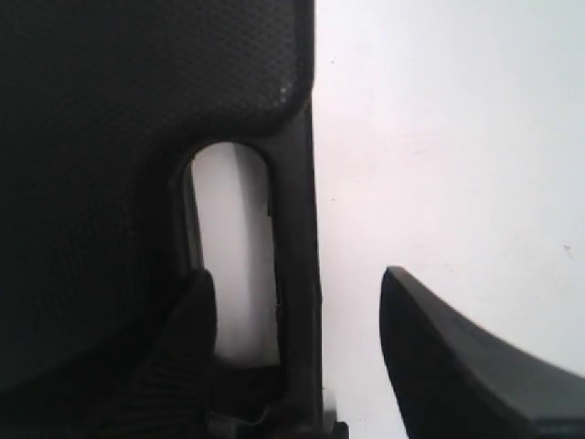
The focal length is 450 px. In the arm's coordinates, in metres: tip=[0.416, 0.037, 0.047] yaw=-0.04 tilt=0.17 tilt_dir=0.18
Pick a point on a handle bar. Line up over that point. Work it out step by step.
Handle bar: at (294, 183)
Going straight down, the gripper lands at: (282, 281)
Offset right in the image ≈ 0.004 m
Offset up in the image ≈ 0.033 m
Image right, in the arm's axes = (cos(yaw), sin(yaw)) = (cos(-0.04), sin(-0.04)) = (0.999, -0.040)
Image up, in the arm's axes = (-sin(yaw), cos(yaw)) = (0.040, 0.999)
Move = offset right × image right + offset up × image up = 0.004 × (0.999, -0.040) + 0.033 × (0.040, 0.999) = (0.005, 0.033) m
Target = tip + move = (0.416, 0.037) + (0.005, 0.033) = (0.421, 0.070) m
Distance to move = √(0.005² + 0.033²) = 0.033 m
Lined up before the move (within 0.02 m)? 0.033 ≥ 0.02, so no
